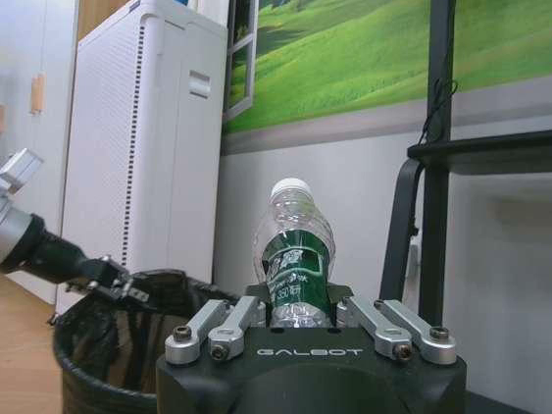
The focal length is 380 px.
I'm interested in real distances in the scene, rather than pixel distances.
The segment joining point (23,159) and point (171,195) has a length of 69 cm.
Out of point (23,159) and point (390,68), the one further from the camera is point (390,68).
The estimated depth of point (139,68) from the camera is 106 cm.
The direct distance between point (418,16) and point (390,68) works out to 15 cm.
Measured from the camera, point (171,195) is 111 cm away.
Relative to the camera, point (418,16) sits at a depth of 102 cm.
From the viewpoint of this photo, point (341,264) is 113 cm away.
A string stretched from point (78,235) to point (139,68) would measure 60 cm.
